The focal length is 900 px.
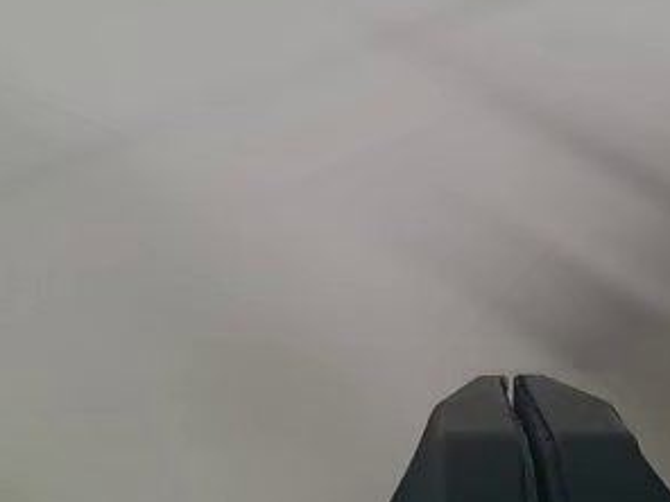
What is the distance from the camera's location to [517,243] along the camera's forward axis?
246 mm

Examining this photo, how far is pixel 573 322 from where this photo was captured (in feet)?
0.722

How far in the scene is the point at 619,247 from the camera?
0.249 meters

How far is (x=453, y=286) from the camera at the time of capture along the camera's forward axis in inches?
8.99

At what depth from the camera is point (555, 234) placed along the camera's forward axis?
0.823ft

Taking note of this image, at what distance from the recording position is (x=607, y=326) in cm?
22.0

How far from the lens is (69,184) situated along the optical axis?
9.74 inches

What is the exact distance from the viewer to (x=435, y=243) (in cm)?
24.3
